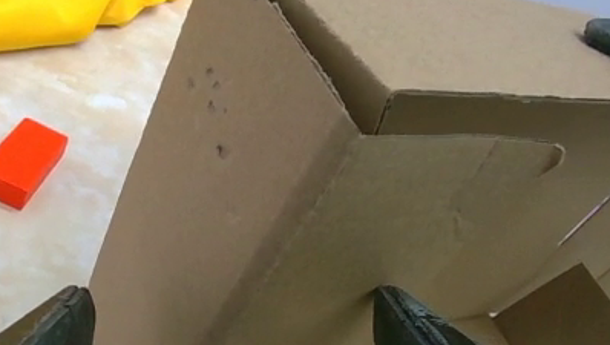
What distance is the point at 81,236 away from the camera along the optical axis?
29.8cm

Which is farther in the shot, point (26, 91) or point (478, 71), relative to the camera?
point (26, 91)

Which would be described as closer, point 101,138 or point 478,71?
point 478,71

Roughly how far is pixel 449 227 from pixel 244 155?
1.85 inches

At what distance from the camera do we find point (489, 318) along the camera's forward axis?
369mm

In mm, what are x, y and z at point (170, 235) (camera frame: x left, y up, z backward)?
(30, -14, -143)

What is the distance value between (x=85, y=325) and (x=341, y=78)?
7.4cm

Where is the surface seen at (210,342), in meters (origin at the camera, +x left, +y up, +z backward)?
(0.019, -0.033, -0.127)

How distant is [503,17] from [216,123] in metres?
0.073

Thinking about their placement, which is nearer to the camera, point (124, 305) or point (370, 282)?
point (370, 282)

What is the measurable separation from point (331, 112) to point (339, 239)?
0.087ft

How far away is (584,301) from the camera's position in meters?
0.334

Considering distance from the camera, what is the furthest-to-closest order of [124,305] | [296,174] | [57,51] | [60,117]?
[57,51], [60,117], [124,305], [296,174]

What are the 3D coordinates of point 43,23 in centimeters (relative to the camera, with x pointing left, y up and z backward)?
(15.5, 8.8, -38.1)

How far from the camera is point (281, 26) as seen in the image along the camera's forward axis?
11.5cm

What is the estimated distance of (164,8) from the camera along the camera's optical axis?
515 millimetres

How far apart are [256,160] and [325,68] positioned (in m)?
0.021

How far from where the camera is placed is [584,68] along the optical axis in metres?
0.148

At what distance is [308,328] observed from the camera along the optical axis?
14.2cm

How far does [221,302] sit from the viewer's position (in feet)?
0.406

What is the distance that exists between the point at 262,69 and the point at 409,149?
0.030 meters

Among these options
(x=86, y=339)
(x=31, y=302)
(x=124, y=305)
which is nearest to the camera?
(x=86, y=339)

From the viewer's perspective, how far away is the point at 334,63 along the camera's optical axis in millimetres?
109
